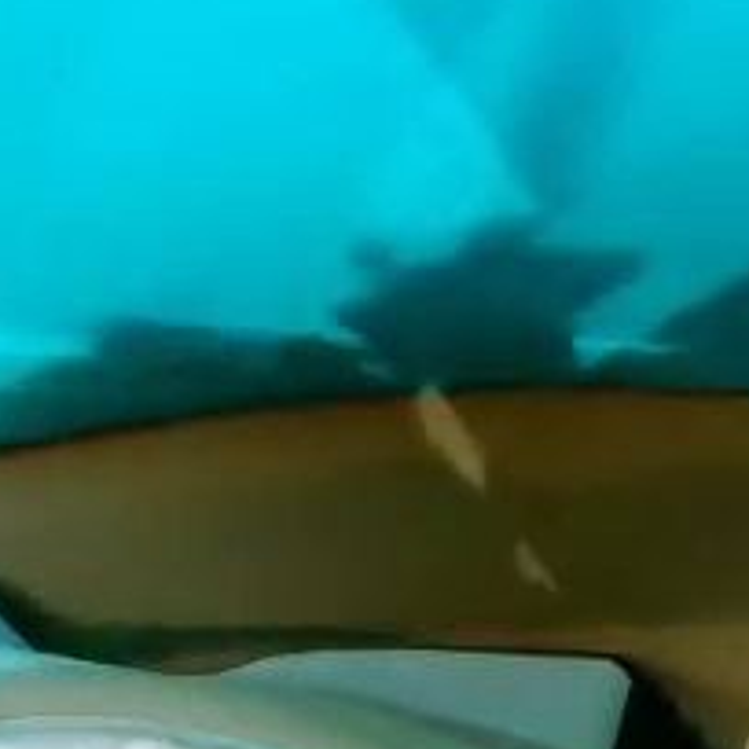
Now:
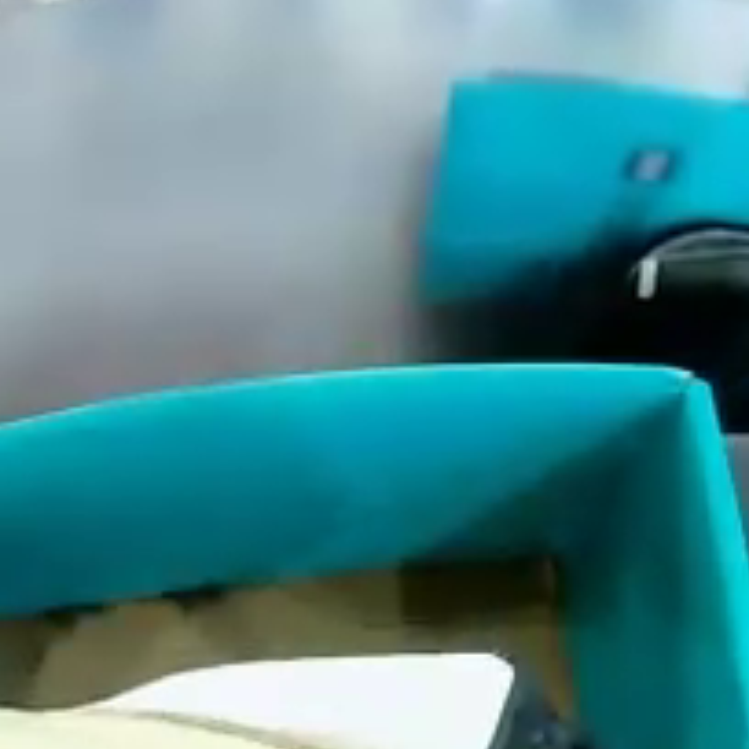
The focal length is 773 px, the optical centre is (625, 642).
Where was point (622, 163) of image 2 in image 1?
out of view
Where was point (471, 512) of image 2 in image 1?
[718, 267]
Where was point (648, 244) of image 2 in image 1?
out of view
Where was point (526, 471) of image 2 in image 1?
out of view
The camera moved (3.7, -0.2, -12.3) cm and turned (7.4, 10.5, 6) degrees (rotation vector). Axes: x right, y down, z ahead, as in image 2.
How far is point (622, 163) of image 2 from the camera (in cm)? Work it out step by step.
Match in image 1: out of view, so can't triangulate
Depth: about 67.9 cm
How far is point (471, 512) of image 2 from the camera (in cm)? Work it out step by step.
Match in image 1: (718, 267)
Lens distortion: too large to triangulate
Depth: about 23.6 cm
